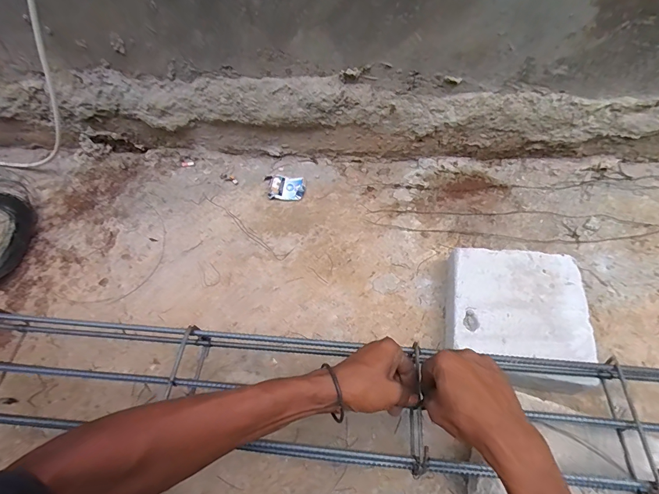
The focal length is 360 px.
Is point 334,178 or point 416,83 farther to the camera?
point 334,178

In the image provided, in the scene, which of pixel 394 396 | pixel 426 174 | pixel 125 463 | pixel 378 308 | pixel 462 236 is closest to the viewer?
pixel 125 463

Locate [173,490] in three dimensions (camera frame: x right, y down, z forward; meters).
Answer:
(-0.230, 0.359, 0.525)

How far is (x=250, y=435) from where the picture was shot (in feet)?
1.092

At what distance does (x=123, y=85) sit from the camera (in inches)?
29.72

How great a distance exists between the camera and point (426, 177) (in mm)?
817

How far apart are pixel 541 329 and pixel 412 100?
1.587 ft

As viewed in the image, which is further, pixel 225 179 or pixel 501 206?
pixel 225 179

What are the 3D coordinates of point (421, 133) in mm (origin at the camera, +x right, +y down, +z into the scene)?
(199, -244, 763)

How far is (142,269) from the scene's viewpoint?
748 mm

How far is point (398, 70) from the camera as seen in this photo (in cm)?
67.1

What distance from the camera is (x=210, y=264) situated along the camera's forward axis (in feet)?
2.420

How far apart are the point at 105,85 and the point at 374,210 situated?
630 millimetres

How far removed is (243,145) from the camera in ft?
2.782

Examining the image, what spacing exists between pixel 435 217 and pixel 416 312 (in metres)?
0.223

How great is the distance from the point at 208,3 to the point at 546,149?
736 mm

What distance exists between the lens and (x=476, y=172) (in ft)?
2.632

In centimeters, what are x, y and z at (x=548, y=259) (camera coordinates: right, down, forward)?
(36.9, 2.1, 60.0)

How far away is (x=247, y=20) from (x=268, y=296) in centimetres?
50.2

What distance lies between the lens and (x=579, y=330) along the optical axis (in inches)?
21.01

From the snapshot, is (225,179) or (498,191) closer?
(498,191)

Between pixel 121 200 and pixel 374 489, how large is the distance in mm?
802

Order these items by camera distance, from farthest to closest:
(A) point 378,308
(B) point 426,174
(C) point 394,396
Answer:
(B) point 426,174, (A) point 378,308, (C) point 394,396
